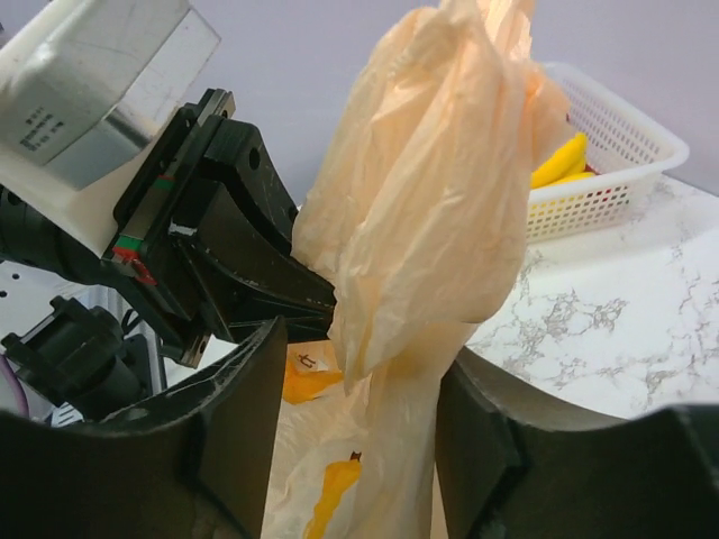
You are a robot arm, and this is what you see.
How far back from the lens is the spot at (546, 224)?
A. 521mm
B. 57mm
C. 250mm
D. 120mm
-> A
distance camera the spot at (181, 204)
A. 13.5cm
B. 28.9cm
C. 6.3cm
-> A
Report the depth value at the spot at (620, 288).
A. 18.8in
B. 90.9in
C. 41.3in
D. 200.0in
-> A
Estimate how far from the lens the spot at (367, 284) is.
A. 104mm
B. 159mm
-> A
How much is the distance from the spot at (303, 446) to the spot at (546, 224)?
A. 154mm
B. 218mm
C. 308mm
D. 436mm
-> D
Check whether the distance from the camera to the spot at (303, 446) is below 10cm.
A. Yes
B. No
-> B
